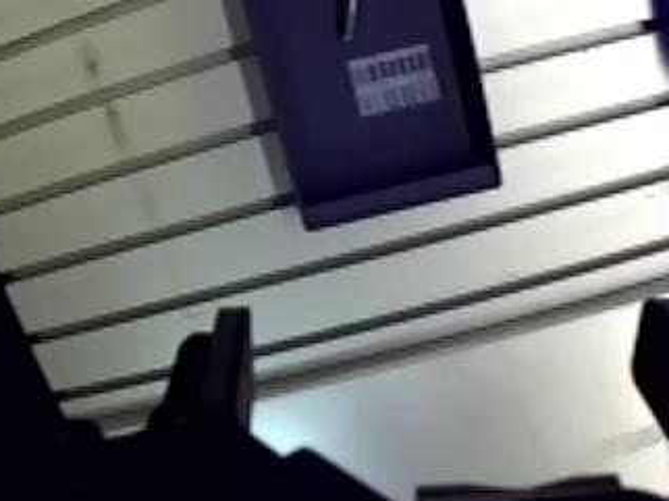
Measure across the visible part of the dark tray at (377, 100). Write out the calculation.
Real size ≈ 12.6 cm
Edges: (260, 66), (463, 14)
Size in pixels = √((463 − 260)² + (66 − 14)²) = 210 px
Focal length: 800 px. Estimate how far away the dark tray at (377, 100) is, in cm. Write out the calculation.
Distance from the camera = focal length × real size / size in pixels = 800 × 12.6 / 210 = 48.0 cm
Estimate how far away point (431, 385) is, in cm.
54.6
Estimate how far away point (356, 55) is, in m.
0.479
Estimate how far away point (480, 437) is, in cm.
55.7
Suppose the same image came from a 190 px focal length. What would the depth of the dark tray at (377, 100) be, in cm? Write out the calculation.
Distance from the camera = focal length × real size / size in pixels = 190 × 12.6 / 210 = 11.4 cm
